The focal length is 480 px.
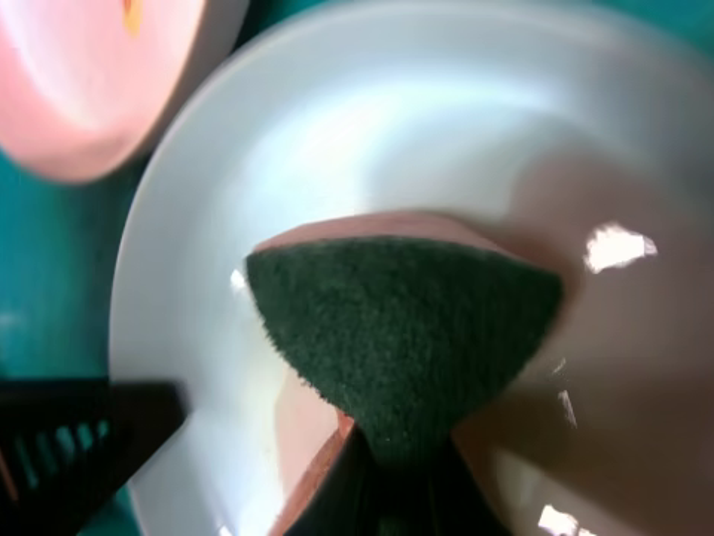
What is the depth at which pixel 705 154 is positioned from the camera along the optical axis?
7.3cm

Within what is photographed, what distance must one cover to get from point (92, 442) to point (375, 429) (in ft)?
0.349

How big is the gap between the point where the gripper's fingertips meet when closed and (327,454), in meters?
0.041

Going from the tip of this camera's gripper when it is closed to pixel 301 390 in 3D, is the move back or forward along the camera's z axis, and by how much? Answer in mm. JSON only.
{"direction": "forward", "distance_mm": 39}

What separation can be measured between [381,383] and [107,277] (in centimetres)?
15.1

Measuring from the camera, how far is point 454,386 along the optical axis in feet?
0.250

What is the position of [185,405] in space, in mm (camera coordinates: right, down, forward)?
(-54, 43, 157)

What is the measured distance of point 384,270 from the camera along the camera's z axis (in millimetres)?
77

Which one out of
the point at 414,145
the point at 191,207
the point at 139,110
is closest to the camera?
the point at 414,145

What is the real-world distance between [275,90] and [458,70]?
43mm

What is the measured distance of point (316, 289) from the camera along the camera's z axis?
0.268 ft

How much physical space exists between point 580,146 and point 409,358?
49 millimetres

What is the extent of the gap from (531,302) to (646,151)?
0.105 feet

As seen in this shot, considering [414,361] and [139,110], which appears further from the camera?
[139,110]

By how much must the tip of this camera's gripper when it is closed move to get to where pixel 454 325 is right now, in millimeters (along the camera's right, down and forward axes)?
(8, -25, -19)

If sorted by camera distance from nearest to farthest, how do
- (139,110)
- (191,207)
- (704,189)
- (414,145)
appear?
(704,189) → (414,145) → (191,207) → (139,110)

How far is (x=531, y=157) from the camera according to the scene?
8.9 centimetres

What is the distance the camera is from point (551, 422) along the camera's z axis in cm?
9.4

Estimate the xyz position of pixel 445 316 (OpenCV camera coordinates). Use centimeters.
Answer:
(1.4, 0.8, 7.6)

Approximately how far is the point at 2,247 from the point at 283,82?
0.210 m

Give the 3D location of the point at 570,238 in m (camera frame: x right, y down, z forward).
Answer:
(0.040, -0.005, 0.087)

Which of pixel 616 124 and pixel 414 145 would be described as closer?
pixel 616 124

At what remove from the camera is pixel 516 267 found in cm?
8.1

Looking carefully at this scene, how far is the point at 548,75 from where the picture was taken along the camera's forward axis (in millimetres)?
84

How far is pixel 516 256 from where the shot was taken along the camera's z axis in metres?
0.093

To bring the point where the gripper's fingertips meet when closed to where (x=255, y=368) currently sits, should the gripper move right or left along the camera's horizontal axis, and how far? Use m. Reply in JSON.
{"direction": "left", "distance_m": 0.037}
